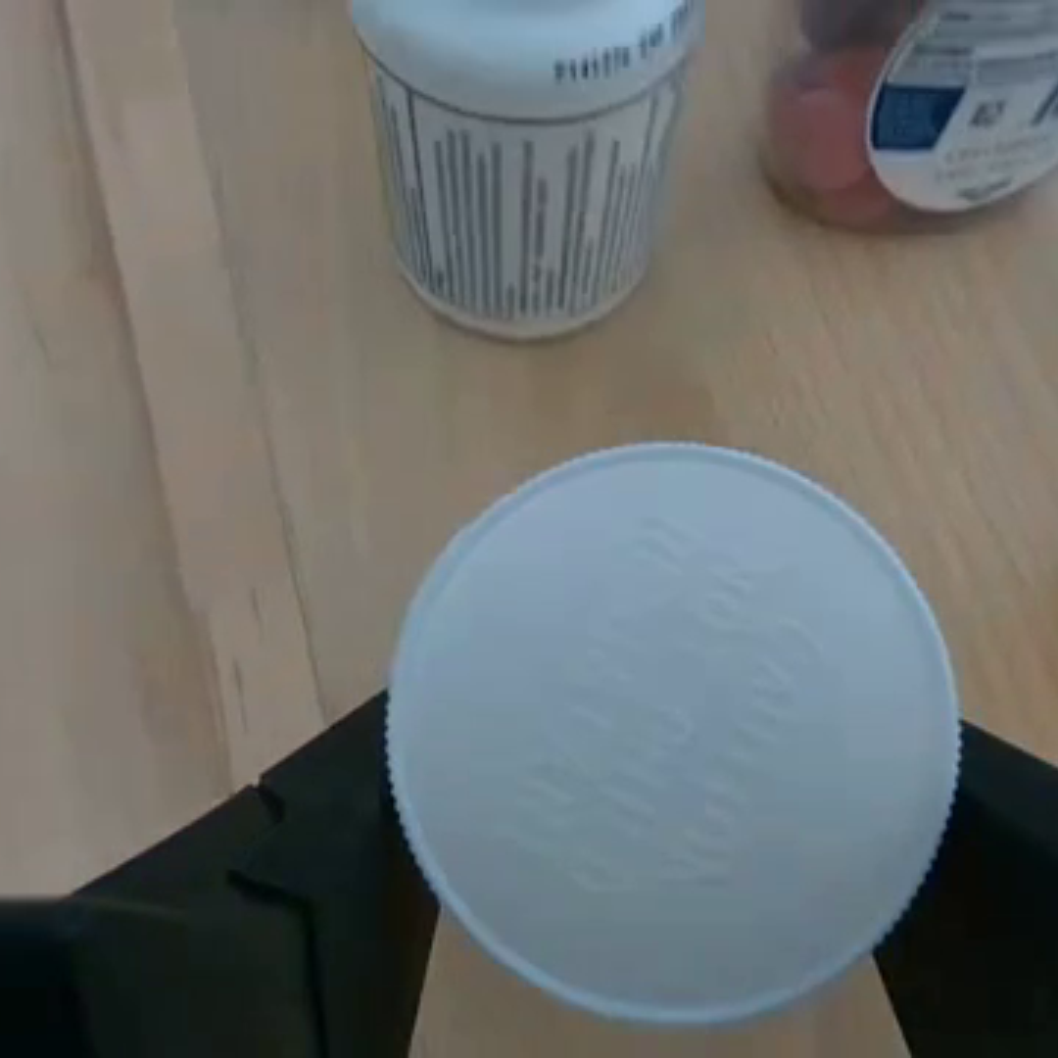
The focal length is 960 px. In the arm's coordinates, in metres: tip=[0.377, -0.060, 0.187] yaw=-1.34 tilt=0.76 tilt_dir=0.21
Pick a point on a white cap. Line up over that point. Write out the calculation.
White cap: at (671, 709)
Where the gripper would land: (647, 697)
Error right in the picture ≈ -0.002 m
Error up in the picture ≈ -0.009 m
Picture right, in the arm's axes = (cos(yaw), sin(yaw)) = (cos(-1.34), sin(-1.34)) = (0.229, -0.973)
Picture up, in the arm's axes = (-sin(yaw), cos(yaw)) = (0.973, 0.229)
Move = error right * picture right + error up * picture up = -0.002 * (0.229, -0.973) + (-0.009) * (0.973, 0.229) = (-0.009, 0.000) m
New position = tip + move = (0.377, -0.060) + (-0.009, 0.000) = (0.368, -0.060) m
Distance to move = sqrt((-0.009)^2 + 0.000^2) = 0.009 m
Lined up before the move (within 0.02 m)? 0.009 < 0.02, so yes
